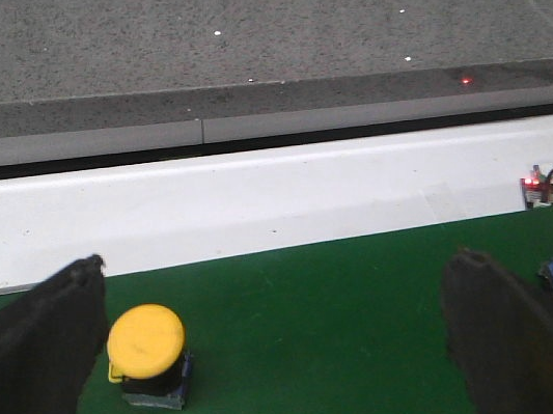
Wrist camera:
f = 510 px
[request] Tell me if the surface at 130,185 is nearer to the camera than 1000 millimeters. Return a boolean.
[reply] True
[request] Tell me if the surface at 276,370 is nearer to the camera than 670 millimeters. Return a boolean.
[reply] True
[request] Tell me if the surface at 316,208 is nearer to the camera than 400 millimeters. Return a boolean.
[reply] False
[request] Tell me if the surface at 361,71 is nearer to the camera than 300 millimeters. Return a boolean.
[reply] False
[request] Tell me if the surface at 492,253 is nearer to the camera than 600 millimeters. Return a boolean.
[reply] True
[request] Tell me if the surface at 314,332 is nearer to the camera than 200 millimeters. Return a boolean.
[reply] False
